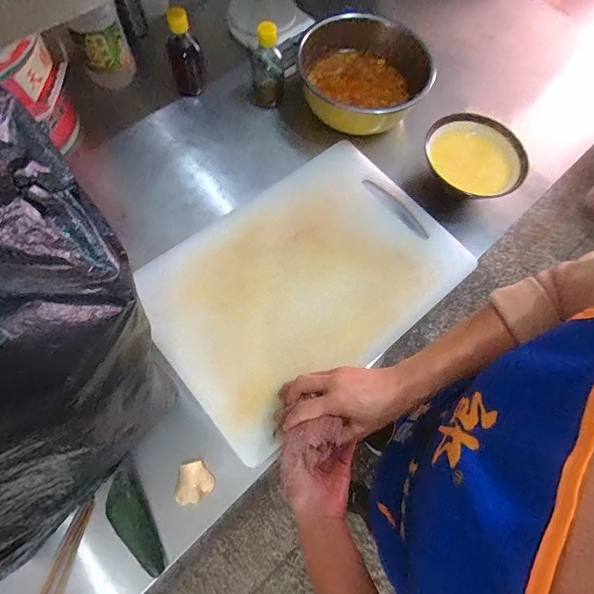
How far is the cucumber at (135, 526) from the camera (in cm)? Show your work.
Edges: (115, 473), (157, 577)
Real size ≈ 13.7 cm
Size in the image = √((157 − 115)² + (577 − 473)²) = 112 px
Focal length ≈ 370 px
Depth = focal length × real size / size in the image = 370 × 13.7 / 112 = 45.3 cm
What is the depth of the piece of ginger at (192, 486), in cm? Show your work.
Edges: (195, 460), (195, 504)
Real size ≈ 5.5 cm
Size in the image = 504 − 460 = 44 px
Depth = focal length × real size / size in the image = 370 × 5.5 / 44 = 46.2 cm
